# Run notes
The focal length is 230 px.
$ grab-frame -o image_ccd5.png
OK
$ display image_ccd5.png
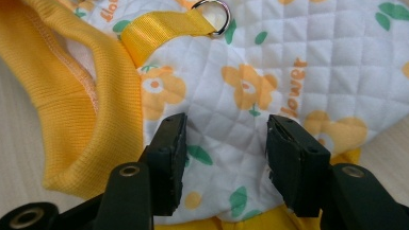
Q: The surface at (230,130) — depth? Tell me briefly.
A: It's roughly 10.6 centimeters from the lens.
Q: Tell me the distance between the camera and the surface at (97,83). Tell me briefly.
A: The camera is 8.8 centimeters from the surface at (97,83).
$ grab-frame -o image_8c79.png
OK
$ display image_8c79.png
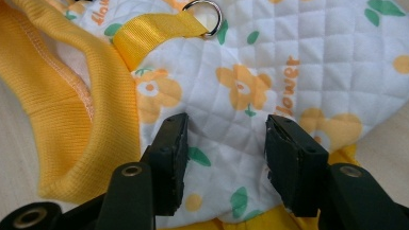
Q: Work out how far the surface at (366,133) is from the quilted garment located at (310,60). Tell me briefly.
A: I'd say 4.6 centimeters.
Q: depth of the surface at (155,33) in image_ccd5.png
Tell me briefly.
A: Looks like 10.9 centimeters.
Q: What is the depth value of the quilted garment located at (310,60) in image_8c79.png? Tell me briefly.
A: I'd estimate 9.4 centimeters.
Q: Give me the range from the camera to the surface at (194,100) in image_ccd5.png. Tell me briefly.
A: Its depth is about 9.1 centimeters.
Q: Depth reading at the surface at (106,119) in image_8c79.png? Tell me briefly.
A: Estimated at 8.6 centimeters.
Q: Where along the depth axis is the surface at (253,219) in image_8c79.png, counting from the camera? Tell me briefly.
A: Approximately 8.9 centimeters.
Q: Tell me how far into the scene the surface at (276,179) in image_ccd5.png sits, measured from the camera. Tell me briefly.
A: The depth is 8.5 centimeters.
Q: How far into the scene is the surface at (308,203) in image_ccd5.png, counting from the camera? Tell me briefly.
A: Depth: 7.0 centimeters.
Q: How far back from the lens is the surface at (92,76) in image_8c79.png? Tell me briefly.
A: That's 9.3 centimeters.
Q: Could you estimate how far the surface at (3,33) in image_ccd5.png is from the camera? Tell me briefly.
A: About 11.5 centimeters from the camera.
